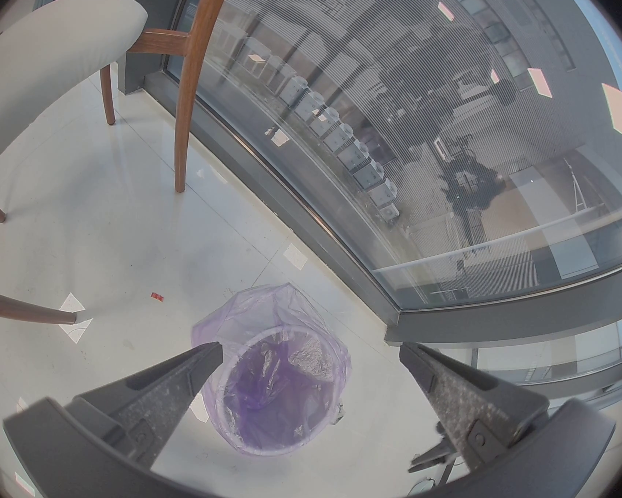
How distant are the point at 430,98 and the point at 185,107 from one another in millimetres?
445

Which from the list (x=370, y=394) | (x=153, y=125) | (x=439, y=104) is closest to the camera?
(x=439, y=104)

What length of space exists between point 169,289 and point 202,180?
30.8 centimetres

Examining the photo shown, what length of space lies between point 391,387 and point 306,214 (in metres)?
0.907

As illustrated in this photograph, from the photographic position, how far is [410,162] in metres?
0.402

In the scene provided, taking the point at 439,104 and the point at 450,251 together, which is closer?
the point at 439,104

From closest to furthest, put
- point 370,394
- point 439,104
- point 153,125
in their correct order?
point 439,104
point 153,125
point 370,394

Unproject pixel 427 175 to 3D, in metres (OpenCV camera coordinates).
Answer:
(0.282, -0.178, 0.402)

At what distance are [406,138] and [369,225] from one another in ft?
0.925

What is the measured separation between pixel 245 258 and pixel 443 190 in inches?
21.59

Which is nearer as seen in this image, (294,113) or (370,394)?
(294,113)

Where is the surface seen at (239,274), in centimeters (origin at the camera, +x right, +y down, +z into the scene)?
(-19.2, 6.8, 48.7)

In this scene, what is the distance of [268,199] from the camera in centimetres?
56.0

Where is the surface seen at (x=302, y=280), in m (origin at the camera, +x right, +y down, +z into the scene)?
(-0.029, 0.102, 0.605)

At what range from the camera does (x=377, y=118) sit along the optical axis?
374 mm

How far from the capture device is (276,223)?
597 mm

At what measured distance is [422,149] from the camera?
0.369 meters

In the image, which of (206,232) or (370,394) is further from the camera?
(370,394)

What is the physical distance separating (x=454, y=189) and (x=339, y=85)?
365 mm

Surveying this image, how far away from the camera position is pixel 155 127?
40.8 cm

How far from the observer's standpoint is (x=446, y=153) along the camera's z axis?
349 millimetres

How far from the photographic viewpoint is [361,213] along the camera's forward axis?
56.8 cm

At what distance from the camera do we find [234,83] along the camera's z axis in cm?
40.7
